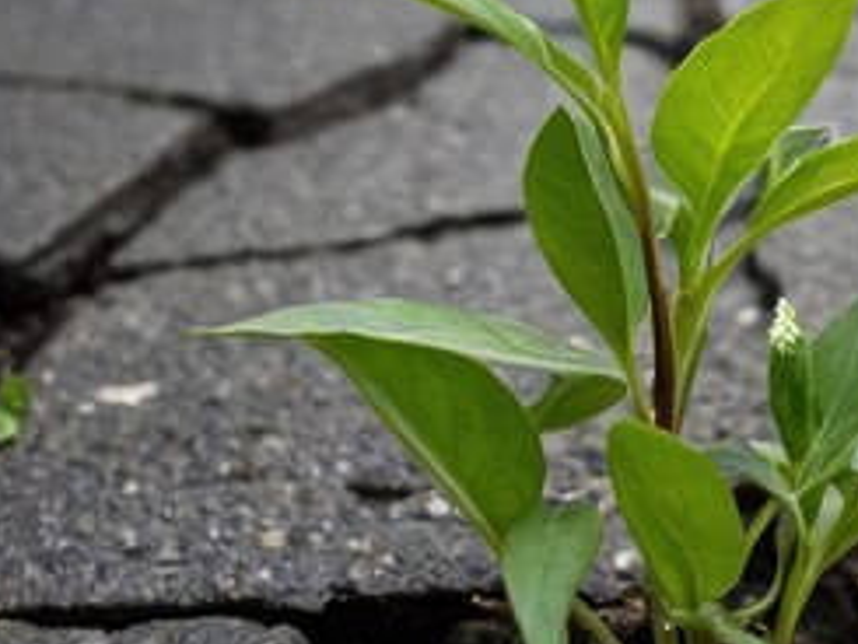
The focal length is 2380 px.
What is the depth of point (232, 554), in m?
0.476
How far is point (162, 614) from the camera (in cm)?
45.6
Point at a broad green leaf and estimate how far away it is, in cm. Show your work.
Position in the image: (432, 334)
Edges: (201, 334), (611, 358)
Apparent size = sqrt((611 - 201)^2 + (358 - 334)^2) = 411 px
Actual size ≈ 6.7 cm
Depth = focal length * actual size / apparent size = 2380 * 6.7 / 411 = 38.8 cm
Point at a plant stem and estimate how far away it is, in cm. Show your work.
Position in the image: (649, 274)
Edges: (625, 103), (674, 432)
Apparent size = sqrt((674 - 625)^2 + (432 - 103)^2) = 333 px
Actual size ≈ 5.8 cm
Depth = focal length * actual size / apparent size = 2380 * 5.8 / 333 = 41.5 cm
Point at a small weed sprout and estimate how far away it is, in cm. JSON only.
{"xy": [656, 337], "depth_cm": 40.7}
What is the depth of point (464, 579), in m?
0.470
